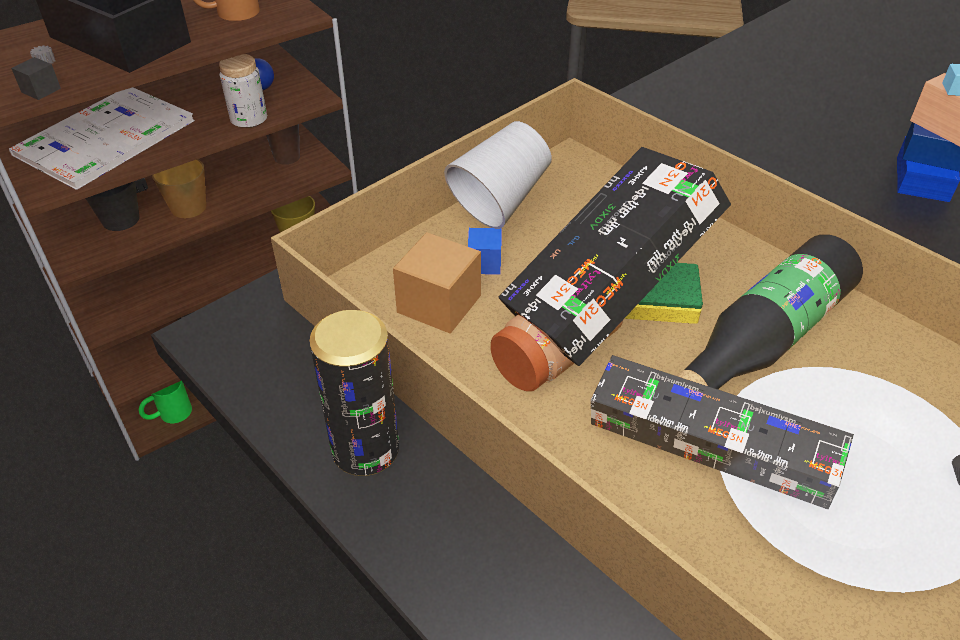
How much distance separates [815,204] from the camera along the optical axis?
797 mm

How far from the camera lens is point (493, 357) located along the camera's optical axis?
0.720 m

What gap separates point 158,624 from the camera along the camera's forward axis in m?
1.498

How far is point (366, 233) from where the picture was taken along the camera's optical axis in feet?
2.722

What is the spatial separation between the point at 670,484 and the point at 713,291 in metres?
0.229

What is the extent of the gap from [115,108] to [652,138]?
1020 millimetres

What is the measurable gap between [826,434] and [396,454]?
0.317 meters

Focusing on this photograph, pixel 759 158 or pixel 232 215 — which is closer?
pixel 759 158

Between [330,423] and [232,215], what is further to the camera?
[232,215]

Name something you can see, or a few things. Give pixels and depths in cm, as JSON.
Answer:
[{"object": "bottle", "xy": [777, 311], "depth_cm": 70.7}, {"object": "cup", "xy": [499, 172], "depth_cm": 77.8}]

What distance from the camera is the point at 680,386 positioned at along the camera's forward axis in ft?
2.101

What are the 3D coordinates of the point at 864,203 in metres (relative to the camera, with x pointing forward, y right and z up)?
(0.912, 0.408, 0.124)

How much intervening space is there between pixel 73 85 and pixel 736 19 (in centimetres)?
156.5

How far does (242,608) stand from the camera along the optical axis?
1.519m

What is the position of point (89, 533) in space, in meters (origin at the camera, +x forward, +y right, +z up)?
(1.625, -0.739, -0.404)

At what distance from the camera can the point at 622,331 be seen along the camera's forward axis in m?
0.771

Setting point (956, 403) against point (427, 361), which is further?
point (956, 403)

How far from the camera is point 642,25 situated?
84.12 inches
